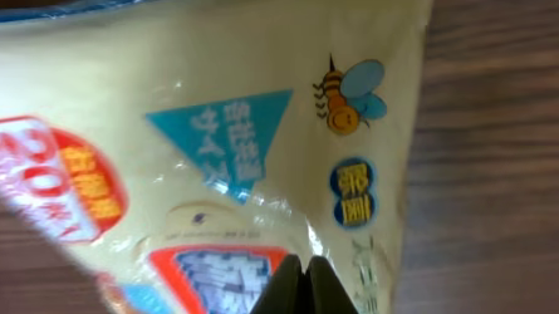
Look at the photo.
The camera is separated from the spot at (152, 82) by 9.7 cm.
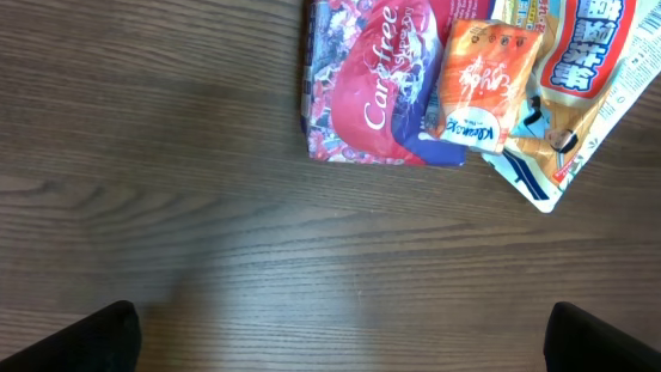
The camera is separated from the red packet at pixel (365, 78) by 25.3 cm.
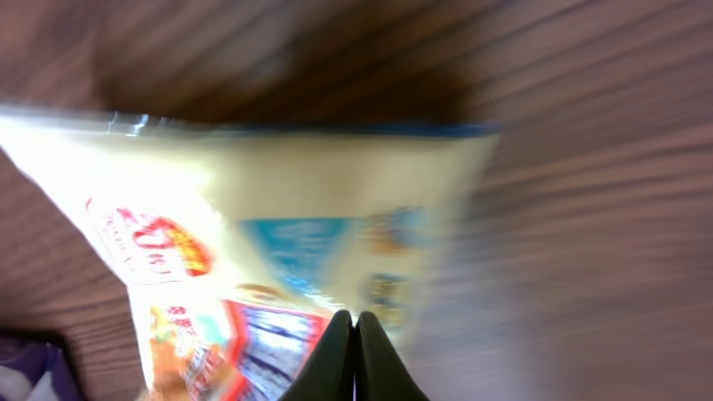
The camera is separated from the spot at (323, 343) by 7.4 cm.
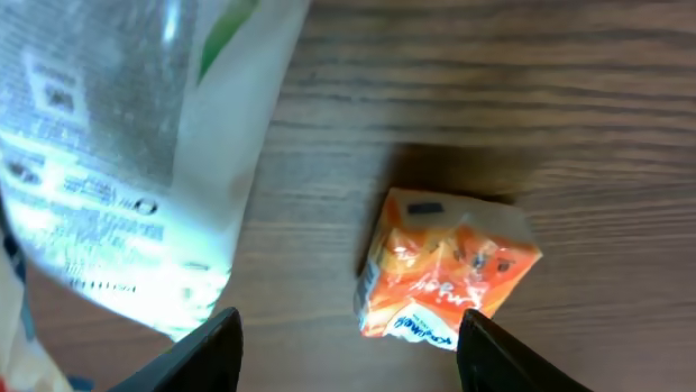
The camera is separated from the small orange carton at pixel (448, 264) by 13.0 cm.
